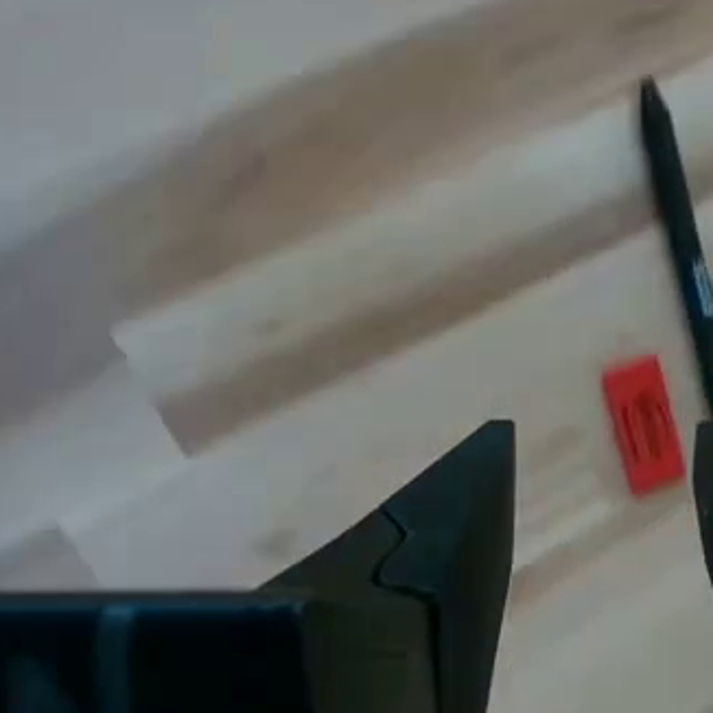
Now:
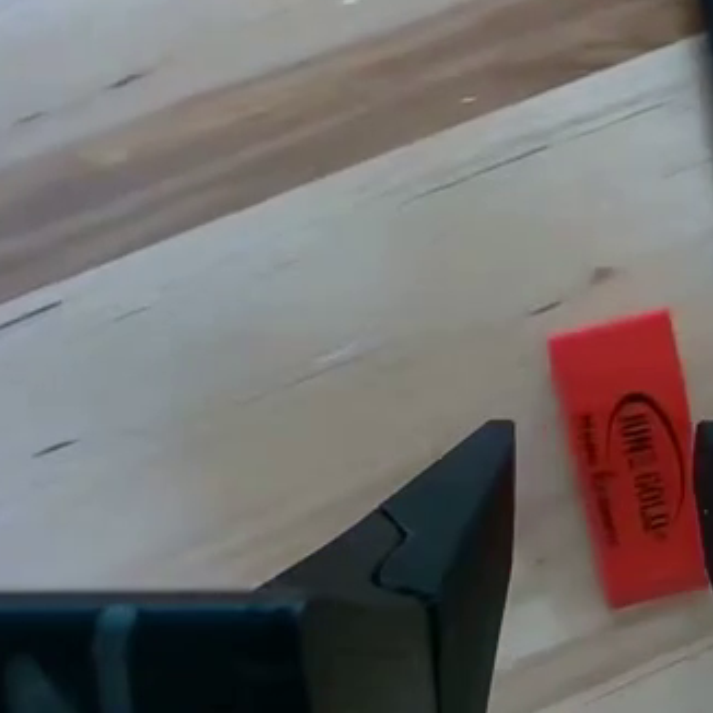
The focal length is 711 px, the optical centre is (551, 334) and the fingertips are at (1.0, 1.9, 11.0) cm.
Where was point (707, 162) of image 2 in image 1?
[667, 285]
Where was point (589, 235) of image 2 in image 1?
[617, 320]
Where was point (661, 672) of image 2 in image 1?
[667, 520]
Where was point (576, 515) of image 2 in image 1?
[615, 450]
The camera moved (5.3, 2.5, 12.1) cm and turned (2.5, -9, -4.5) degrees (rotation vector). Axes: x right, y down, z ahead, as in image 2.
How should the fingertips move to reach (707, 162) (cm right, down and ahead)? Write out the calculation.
Same point in image 1: (667, 285)
Lens distortion: small
Without the rotation = (667, 285) rotated by (-2.5, 9, 4.5) degrees = (788, 329)
Shift in y = 329 − 162 = 167 px
Pixels from centre = 329 − 334 = -5 px
Depth = (focal length × move down − pixels from centre × move ahead) ÷ shift = (711 × 2.5 − (-5) × 12.1) ÷ 167 = (1777.5 − (-60.5)) ÷ 167 = 1838 ÷ 167 = 11.0 cm
Right of the camera = (x − centre x) × depth ÷ focal length = (707 − 551) × 11.0 ÷ 711 = 2.4 cm
Down from the camera = (y − centre y) × depth ÷ focal length = (162 − 334) × 11.0 ÷ 711 = -2.7 cm
From the fingertips = (right, down, depth) − fingertips = (2.4, -2.7, 11.0) − (1.0, 1.9, 11.0) = (1.4, -4.6, 0.0) cm
Between the fingers? no
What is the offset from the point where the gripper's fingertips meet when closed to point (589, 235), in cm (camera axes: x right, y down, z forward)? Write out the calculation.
Same point in image 1: (617, 320)
Lens distortion: small
Without the rotation = (617, 320) rotated by (-2.5, 9, 4.5) degrees = (732, 361)
Shift in x = 732 − 589 = 143 px
Pixels from centre = 732 − 551 = 181 px
Depth = (focal length × move right − pixels from centre × move ahead) ÷ shift = (711 × 5.3 − 181 × 12.1) ÷ 143 = (3768.3 − 2190.1) ÷ 143 = 1578.2 ÷ 143 = 11.0 cm
Right of the camera = (x − centre x) × depth ÷ focal length = (589 − 551) × 11.0 ÷ 711 = 0.6 cm
Down from the camera = (y − centre y) × depth ÷ focal length = (235 − 334) × 11.0 ÷ 711 = -1.5 cm
From the fingertips = (right, down, depth) − fingertips = (0.6, -1.5, 11.0) − (1.0, 1.9, 11.0) = (-0.4, -3.4, 0.0) cm
Between the fingers? no
